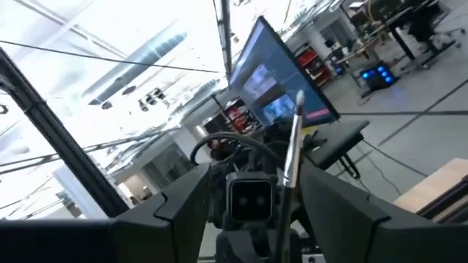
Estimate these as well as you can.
Operator: The brush near (290, 158) sideways from the fingers: how far?
Robot: Right by 0.8 inches
Operator: How far does the hand need to go straight ahead to be even with the brush near (290, 158)?
Robot: ~0.9 inches
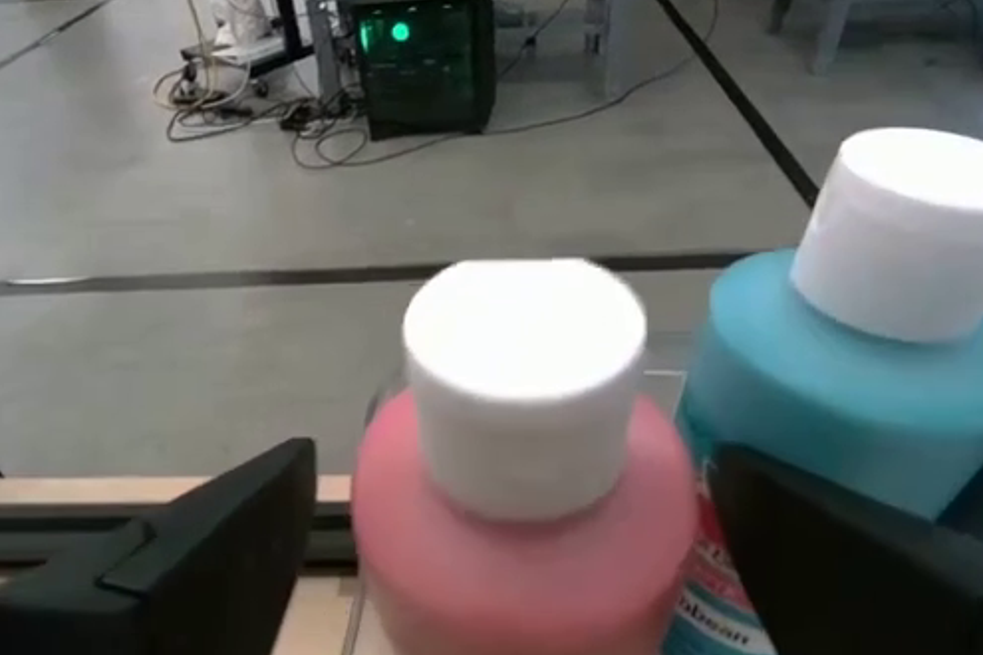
Operator: The blue bottle near (854, 376) sideways from the fingers: how far?
Robot: Right by 1.6 inches
